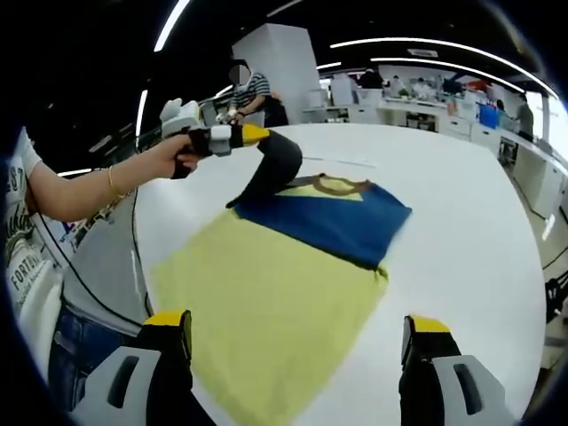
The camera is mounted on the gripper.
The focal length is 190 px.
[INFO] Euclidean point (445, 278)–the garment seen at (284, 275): 21.6 centimetres
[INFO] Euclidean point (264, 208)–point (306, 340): 27.4 centimetres
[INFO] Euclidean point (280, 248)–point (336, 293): 11.6 centimetres
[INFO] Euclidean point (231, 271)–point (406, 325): 24.3 centimetres
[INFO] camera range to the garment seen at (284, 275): 24.5 centimetres
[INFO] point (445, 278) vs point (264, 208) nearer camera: point (445, 278)
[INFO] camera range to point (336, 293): 20.7 centimetres
